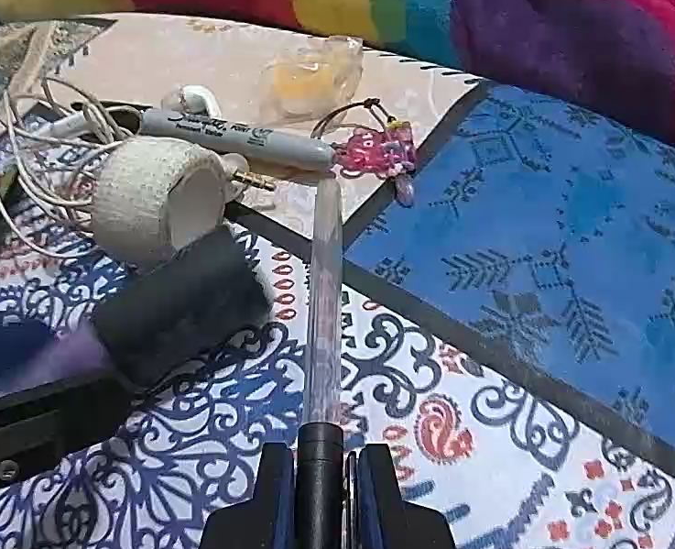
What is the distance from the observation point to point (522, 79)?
0.810ft

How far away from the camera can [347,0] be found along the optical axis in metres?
0.286

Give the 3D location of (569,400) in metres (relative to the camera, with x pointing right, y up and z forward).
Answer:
(0.058, -0.030, 0.130)

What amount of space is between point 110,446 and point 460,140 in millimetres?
148

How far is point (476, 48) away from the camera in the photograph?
257 mm

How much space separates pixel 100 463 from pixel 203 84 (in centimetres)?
16.6

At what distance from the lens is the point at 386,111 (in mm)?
202

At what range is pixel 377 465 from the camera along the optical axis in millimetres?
106

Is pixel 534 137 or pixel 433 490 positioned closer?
pixel 433 490

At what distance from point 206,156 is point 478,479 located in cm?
11.1

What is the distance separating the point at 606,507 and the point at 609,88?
7.21 inches

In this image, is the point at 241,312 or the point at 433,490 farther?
the point at 241,312

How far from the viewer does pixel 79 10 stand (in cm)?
37.1

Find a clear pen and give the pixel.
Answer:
(322, 304)

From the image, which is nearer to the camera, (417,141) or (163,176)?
(163,176)

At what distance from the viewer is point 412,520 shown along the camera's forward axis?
0.089 metres

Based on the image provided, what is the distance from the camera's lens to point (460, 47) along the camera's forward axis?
10.33 inches

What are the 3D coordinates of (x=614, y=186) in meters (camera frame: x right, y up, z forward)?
(0.091, 0.030, 0.170)
